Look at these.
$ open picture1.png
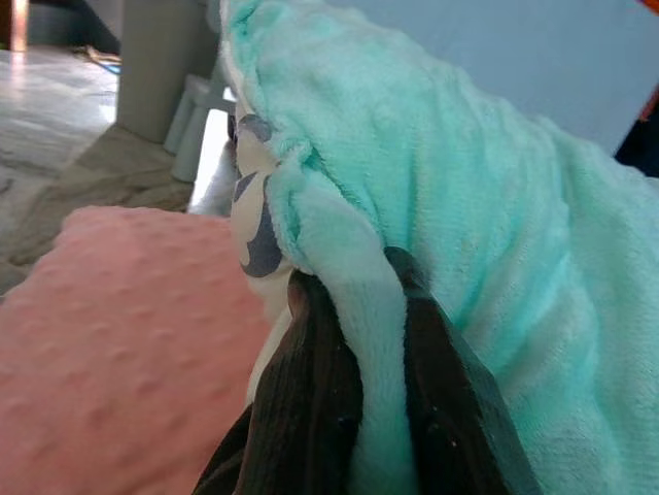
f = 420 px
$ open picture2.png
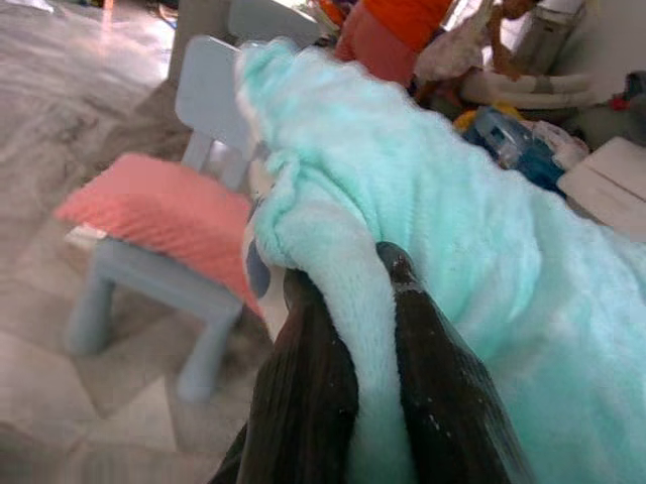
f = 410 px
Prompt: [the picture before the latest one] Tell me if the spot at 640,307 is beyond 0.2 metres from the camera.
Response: No.

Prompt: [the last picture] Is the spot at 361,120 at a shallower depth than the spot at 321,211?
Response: No.

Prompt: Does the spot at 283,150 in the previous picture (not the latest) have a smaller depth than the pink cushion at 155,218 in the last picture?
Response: Yes.

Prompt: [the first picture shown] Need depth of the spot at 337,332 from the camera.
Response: 0.064 metres.

